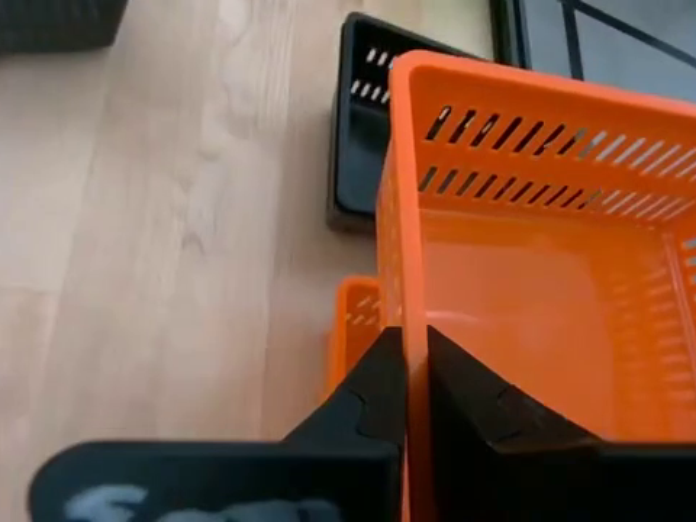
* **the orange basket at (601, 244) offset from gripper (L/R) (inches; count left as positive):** -3.2
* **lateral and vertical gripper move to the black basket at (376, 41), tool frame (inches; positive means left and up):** [0.1, 3.1]
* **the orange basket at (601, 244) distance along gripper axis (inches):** 3.0
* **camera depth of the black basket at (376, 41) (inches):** 9.7
